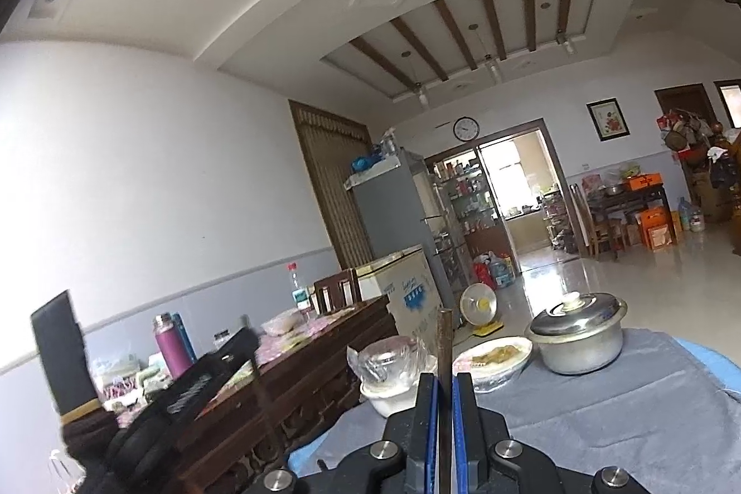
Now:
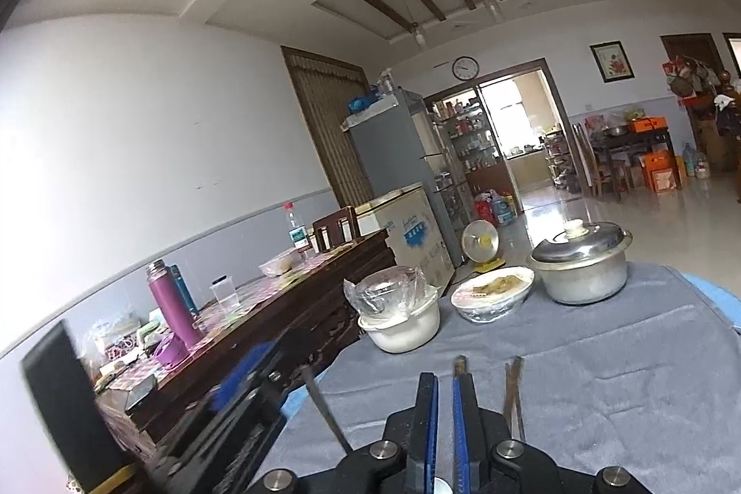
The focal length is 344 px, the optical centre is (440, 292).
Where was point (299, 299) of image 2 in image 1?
[302, 363]
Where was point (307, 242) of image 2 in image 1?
[309, 304]
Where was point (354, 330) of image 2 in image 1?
[355, 394]
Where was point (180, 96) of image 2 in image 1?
[190, 143]
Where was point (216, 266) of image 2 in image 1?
[218, 319]
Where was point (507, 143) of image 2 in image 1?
[505, 204]
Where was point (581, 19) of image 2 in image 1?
[578, 78]
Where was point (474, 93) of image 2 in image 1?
[474, 154]
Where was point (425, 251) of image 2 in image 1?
[424, 314]
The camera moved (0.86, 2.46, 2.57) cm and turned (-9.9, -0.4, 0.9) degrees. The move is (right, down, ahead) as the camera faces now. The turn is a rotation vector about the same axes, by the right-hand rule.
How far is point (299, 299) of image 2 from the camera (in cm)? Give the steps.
In image 1: (302, 363)
Lens distortion: too large to triangulate
Depth by eye ≈ 75.6 cm
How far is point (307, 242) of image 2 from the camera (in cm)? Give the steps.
In image 1: (309, 304)
Lens distortion: too large to triangulate
Depth by eye ≈ 116.9 cm
